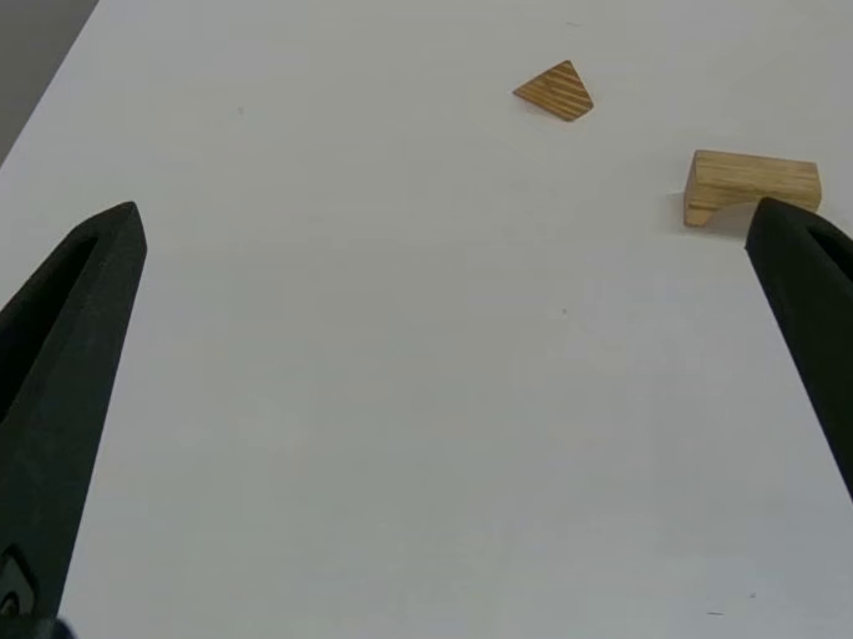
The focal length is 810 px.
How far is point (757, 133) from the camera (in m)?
0.478
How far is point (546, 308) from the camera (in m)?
0.384
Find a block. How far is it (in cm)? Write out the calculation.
Position in the image: (732, 178)
Opposite edges: (686, 188), (820, 188)
Size in pixels = 820 - 686 = 134 px
Physical size ≈ 6.3 cm
Depth = focal length · physical size / size in pixels = 810 · 6.3 / 134 = 38.1 cm
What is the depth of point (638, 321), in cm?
37.4
